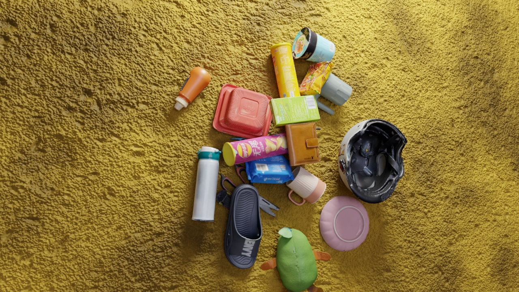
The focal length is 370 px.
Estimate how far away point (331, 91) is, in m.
1.25
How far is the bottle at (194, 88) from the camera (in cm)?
115.2
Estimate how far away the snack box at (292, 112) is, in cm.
118.5
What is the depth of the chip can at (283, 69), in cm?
124.6
